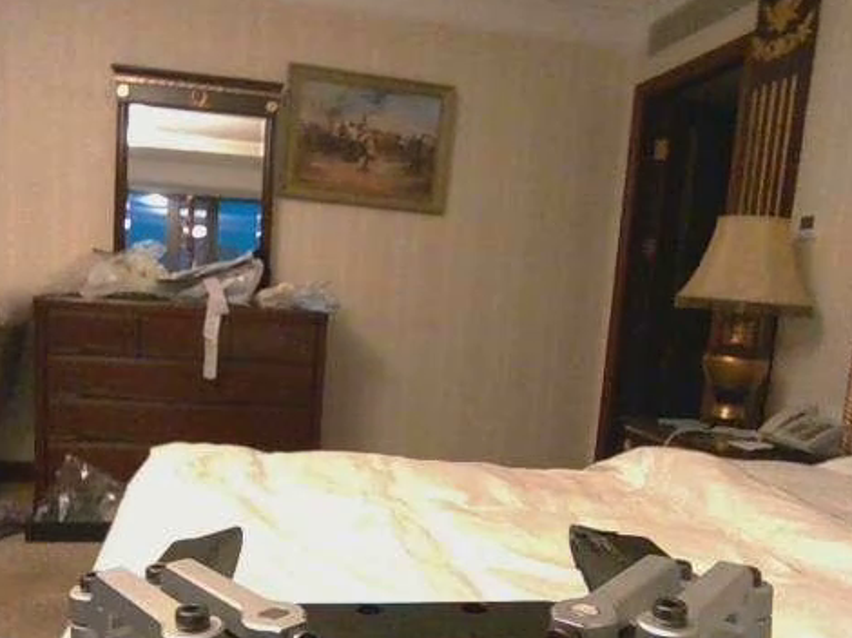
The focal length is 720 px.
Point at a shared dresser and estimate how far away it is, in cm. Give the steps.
Pixel: (178, 376)
Edges: (35, 399), (321, 399)
Span in the image = 321 - 35 = 286 px
Actual span ~ 116.7 cm
Distance = focal length * actual span / span in the image = 720 * 116.7 / 286 = 293.8 cm
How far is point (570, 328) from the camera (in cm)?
383.4
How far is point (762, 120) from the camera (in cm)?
274.3
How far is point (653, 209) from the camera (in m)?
3.656
